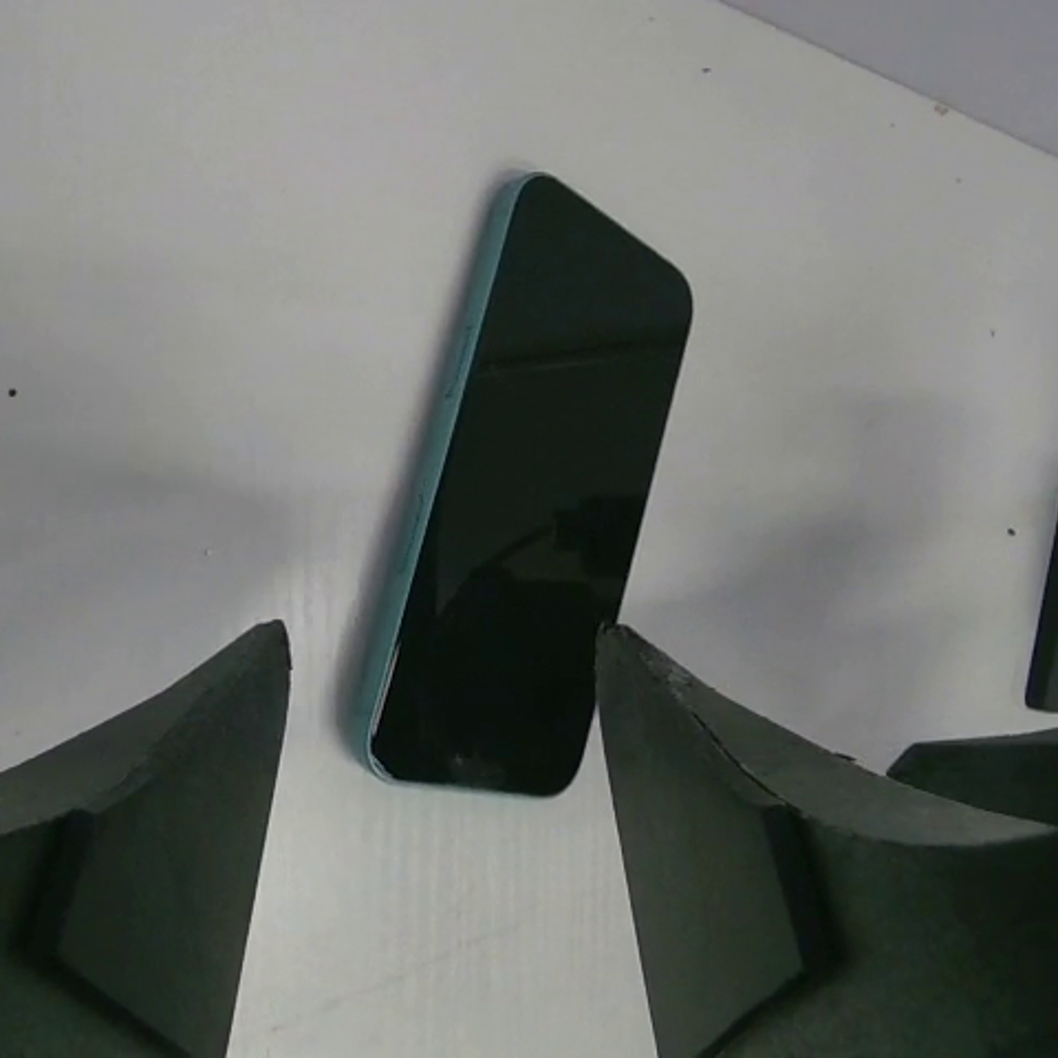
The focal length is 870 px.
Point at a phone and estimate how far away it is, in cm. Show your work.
Location: (505, 578)
Edges: (454, 785), (597, 212)
Apparent size = sqrt((597 - 454)**2 + (785 - 212)**2) = 591 px
Physical size ~ 14.7 cm
Depth = focal length * physical size / apparent size = 870 * 14.7 / 591 = 21.6 cm
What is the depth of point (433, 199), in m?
0.198
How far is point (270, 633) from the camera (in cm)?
13.9
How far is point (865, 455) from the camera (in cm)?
31.7
